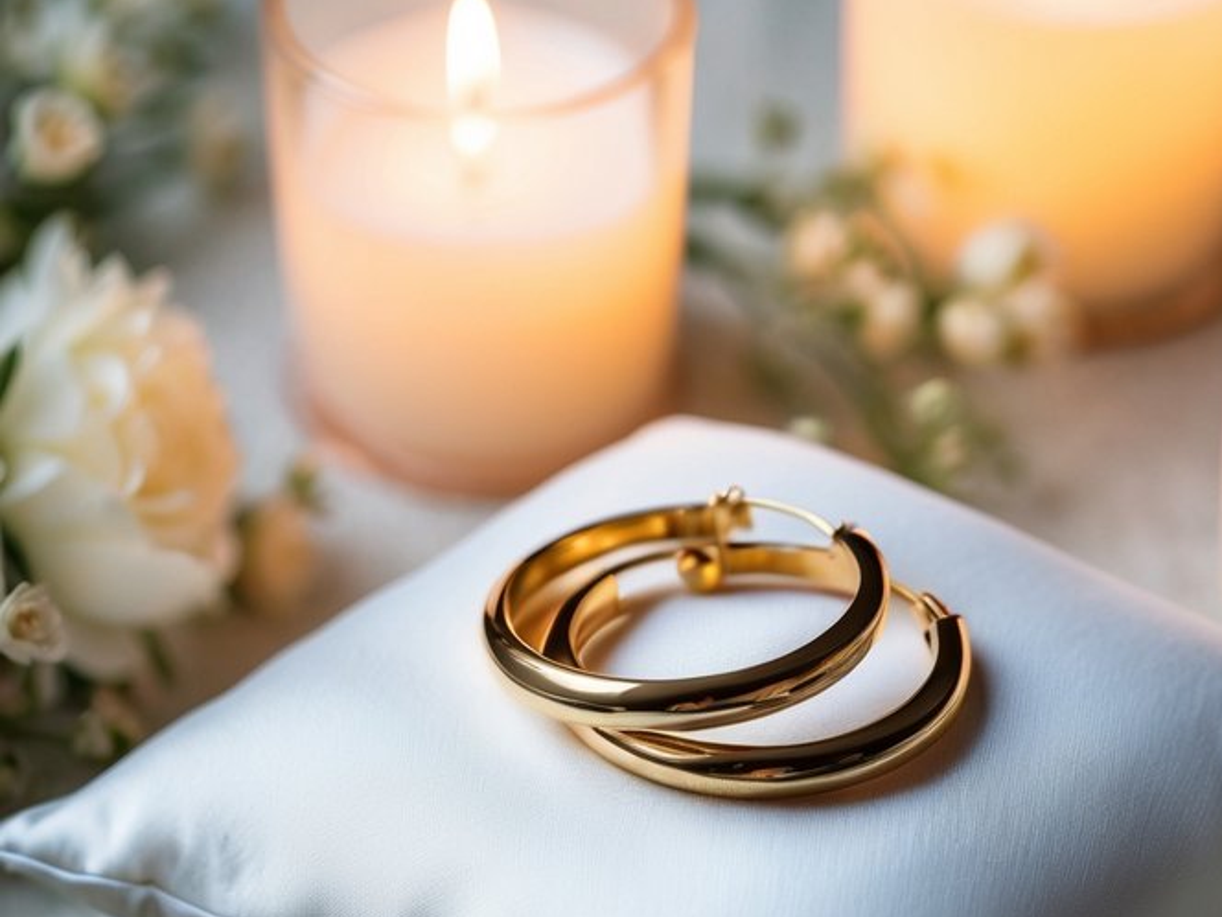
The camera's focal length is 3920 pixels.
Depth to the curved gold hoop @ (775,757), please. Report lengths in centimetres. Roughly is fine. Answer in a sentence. The estimated depth of the curved gold hoop @ (775,757) from the camera is 47 centimeters.
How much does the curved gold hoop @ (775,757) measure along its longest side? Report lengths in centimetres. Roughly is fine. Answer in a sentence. At full length, the curved gold hoop @ (775,757) measures close to 5 centimeters.
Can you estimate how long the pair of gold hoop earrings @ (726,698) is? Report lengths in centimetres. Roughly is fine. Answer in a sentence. Taking its longest dimension, the pair of gold hoop earrings @ (726,698) measures about 6 centimeters.
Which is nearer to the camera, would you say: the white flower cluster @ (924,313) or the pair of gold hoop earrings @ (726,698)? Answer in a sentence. Of the white flower cluster @ (924,313) and the pair of gold hoop earrings @ (726,698), the one in front from the camera's view is the pair of gold hoop earrings.
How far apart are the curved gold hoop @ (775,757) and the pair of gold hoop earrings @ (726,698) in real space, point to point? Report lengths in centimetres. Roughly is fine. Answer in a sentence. The curved gold hoop @ (775,757) and the pair of gold hoop earrings @ (726,698) are 1 centimeter apart.
